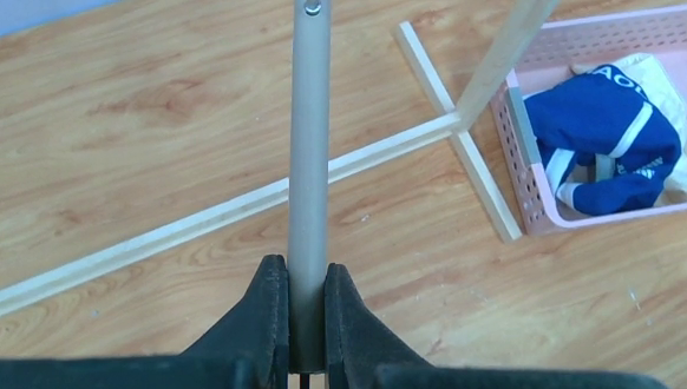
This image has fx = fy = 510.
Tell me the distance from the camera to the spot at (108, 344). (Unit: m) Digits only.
0.482
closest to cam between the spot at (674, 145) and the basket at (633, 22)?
spot at (674, 145)
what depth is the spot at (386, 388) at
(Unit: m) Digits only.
0.035
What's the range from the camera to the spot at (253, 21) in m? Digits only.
0.600
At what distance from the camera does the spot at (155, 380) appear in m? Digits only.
0.033
